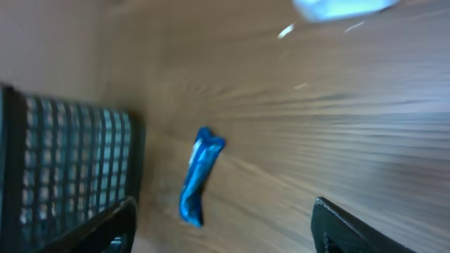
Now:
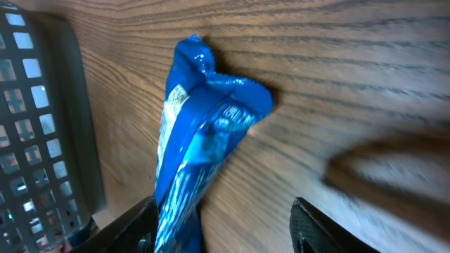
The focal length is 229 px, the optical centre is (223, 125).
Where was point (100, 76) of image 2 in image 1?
[155, 142]
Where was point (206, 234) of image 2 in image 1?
[202, 206]
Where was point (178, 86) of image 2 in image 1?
[199, 140]
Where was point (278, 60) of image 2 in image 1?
[225, 134]
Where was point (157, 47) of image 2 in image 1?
[189, 130]
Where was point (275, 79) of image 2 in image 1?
[225, 139]
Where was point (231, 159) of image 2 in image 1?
[213, 167]
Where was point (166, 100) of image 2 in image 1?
[194, 144]
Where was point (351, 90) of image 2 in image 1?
[240, 140]
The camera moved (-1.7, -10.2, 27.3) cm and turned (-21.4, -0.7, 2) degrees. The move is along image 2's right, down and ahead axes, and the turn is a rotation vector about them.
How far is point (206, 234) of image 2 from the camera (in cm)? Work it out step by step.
Match in image 1: (202, 206)
Lens distortion: small
With the camera's turn undone = (202, 206) rotated by (21.4, 0.7, -2) degrees = (207, 118)
Shift in y = 118 − 234 = -116 px
Pixels from centre = 118 − 125 = -7 px
Depth = (focal length × move down − pixels from centre × move ahead) / shift = (229 × (-10.2) − (-7) × 27.3) / (-116) = (-2335.8 − (-191.1)) / (-116) = -2144.7 / (-116) = 18.5 cm
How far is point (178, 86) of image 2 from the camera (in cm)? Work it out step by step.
Match in image 1: (199, 140)
Lens distortion: small
With the camera's turn undone = (199, 140) rotated by (21.4, 0.7, -2) degrees = (200, 53)
Shift in y = 53 − 86 = -33 px
Pixels from centre = 53 − 125 = -72 px
Depth = (focal length × move down − pixels from centre × move ahead) / shift = (229 × (-10.2) − (-72) × 27.3) / (-33) = (-2335.8 − (-1965.6)) / (-33) = -370.2 / (-33) = 11.2 cm
